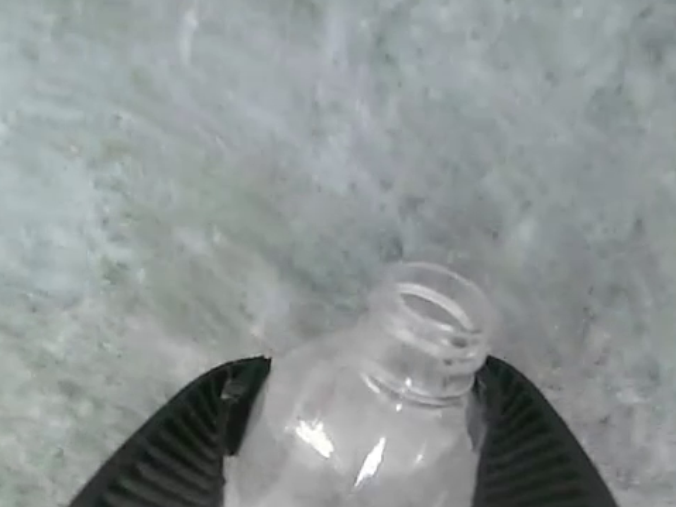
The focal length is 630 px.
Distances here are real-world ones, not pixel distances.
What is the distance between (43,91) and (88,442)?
79mm

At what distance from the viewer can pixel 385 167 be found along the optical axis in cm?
11.5

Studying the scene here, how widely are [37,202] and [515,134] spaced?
0.296 ft

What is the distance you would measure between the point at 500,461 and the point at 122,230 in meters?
0.081

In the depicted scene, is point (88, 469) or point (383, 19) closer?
point (383, 19)

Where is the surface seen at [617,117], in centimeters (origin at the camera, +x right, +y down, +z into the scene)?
(4.8, -2.3, 10.9)

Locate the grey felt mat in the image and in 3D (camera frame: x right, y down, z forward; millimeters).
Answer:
(119,99), at (-39, -27, 116)

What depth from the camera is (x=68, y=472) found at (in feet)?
0.501

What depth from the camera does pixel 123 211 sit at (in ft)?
0.406

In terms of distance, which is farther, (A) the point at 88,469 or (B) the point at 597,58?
(A) the point at 88,469

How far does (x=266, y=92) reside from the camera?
113 mm

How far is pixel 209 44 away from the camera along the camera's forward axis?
4.35 inches

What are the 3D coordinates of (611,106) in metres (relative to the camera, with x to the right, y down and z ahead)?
(0.047, -0.025, 0.108)

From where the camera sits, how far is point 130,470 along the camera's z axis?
94 millimetres

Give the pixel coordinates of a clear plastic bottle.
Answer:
[364,502]

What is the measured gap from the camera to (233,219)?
0.122 metres

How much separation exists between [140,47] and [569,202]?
8.0 cm

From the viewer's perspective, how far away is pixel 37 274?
13.1 centimetres
